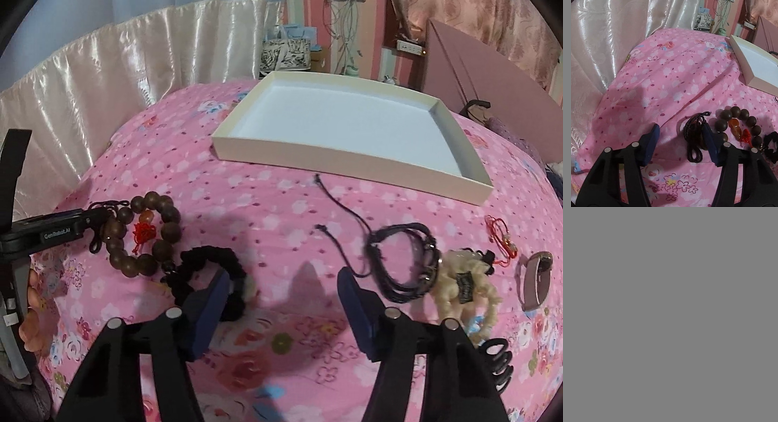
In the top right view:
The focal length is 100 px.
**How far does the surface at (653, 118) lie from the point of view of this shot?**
about 134 mm

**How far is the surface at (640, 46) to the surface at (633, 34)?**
about 43 mm

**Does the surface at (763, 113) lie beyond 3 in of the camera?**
yep

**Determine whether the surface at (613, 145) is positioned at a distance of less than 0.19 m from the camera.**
yep

